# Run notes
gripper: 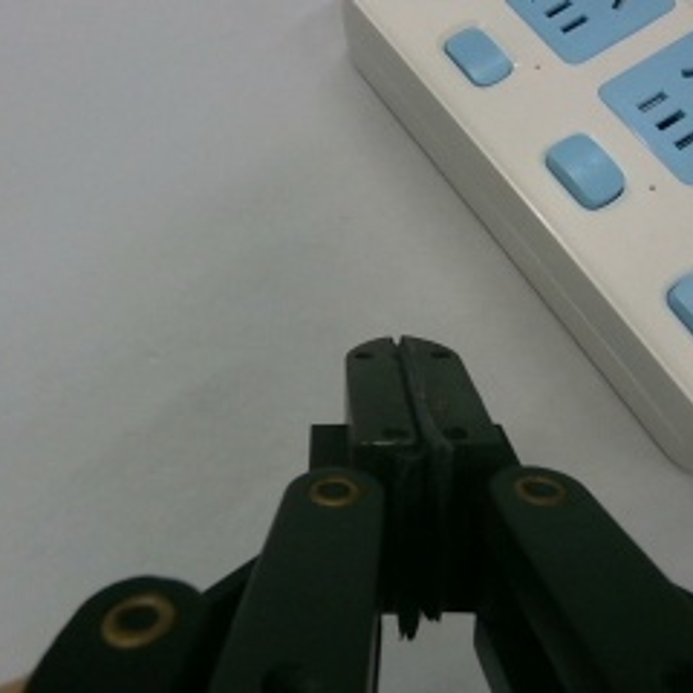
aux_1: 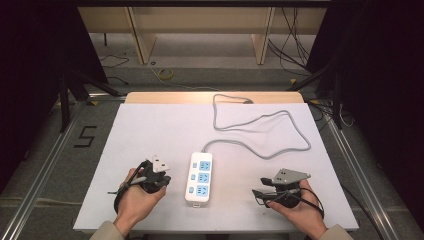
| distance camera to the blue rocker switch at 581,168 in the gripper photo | 0.143 meters |
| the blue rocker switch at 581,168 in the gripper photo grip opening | 0.012 meters |
